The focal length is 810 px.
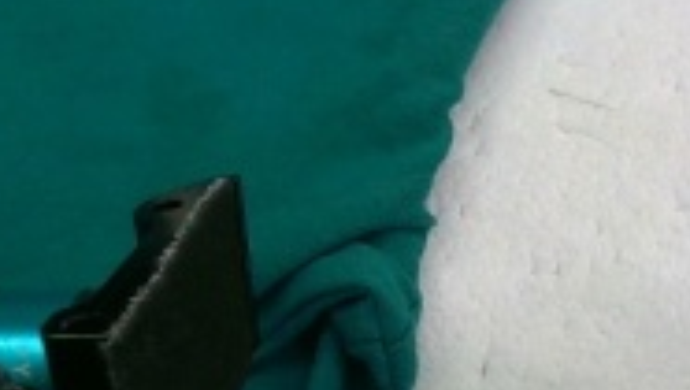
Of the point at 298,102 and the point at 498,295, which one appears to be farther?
the point at 298,102

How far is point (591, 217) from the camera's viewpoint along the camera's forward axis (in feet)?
0.484

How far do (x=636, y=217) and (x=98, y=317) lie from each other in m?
0.104

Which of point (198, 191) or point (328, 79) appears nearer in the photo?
point (198, 191)

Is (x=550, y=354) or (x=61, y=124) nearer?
(x=550, y=354)

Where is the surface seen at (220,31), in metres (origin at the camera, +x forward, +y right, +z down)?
(0.190, -0.027, -0.036)

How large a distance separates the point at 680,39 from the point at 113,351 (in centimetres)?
15.2

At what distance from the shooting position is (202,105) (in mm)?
174

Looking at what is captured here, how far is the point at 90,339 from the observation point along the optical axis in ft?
0.237

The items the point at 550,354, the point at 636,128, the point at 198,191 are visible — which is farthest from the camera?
the point at 636,128

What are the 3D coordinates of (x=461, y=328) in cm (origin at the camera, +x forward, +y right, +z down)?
(13.5, 2.0, 2.3)

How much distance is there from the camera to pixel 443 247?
0.148 metres

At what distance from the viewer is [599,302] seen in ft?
0.441

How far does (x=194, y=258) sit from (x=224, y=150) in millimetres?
74

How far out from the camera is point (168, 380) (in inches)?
3.22

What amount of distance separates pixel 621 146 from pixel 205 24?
0.319 feet

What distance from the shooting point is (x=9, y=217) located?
15.5cm

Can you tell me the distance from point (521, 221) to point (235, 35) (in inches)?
3.14

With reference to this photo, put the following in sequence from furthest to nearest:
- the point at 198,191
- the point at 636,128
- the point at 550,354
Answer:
the point at 636,128, the point at 550,354, the point at 198,191

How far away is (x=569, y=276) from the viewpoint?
13.9 centimetres

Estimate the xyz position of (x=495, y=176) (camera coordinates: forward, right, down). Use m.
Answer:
(0.158, 0.030, -0.004)

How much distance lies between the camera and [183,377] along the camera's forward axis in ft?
0.279

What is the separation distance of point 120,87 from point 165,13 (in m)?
0.025
